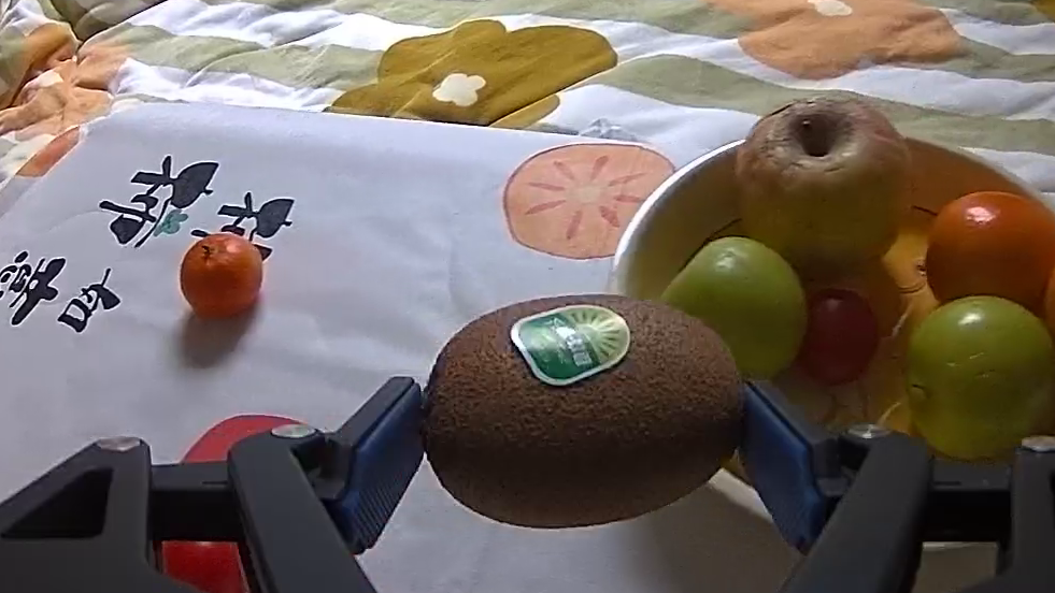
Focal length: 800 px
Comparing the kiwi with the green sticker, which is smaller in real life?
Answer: the green sticker
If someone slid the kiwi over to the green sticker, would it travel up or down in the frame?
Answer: up
